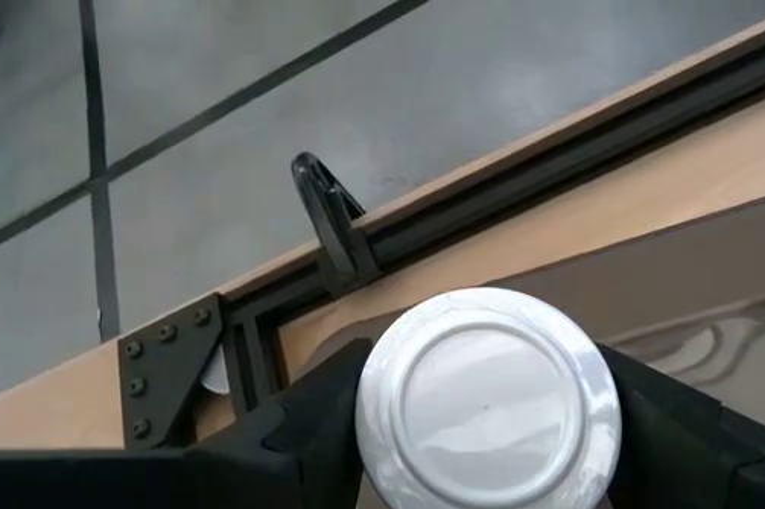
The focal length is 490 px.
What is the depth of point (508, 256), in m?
0.227
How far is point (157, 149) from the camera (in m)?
1.674
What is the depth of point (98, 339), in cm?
145.7
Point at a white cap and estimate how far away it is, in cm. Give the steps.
Pixel: (490, 404)
Edge pixels: (356, 416), (619, 416)
Span in pixels = 619 - 356 = 263 px
Real span ~ 4.4 cm
Depth = focal length * real span / span in pixels = 490 * 4.4 / 263 = 8.2 cm
